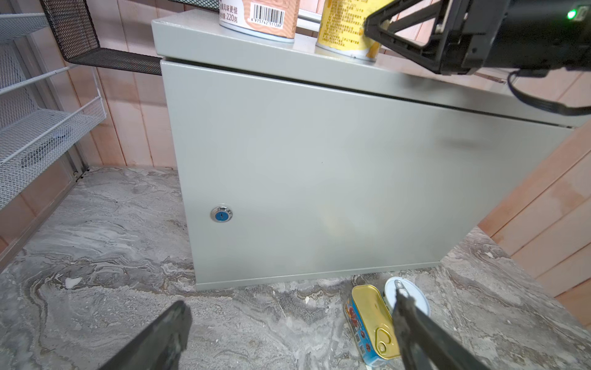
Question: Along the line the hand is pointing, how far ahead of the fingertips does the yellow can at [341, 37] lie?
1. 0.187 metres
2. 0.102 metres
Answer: 1

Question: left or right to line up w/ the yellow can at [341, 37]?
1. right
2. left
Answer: 1

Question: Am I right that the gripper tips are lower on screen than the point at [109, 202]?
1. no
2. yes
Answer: 2

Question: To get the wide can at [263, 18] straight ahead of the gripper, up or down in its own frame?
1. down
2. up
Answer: 2

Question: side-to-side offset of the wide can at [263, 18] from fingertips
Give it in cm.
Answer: Left: 1.9 centimetres.

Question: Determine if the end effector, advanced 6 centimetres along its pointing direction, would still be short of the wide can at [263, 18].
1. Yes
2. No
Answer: 1

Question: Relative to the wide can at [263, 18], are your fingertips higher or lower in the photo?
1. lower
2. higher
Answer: 1

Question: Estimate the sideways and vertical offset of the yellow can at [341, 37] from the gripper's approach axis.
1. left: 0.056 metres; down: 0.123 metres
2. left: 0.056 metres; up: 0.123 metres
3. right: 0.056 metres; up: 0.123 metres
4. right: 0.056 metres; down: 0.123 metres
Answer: 3

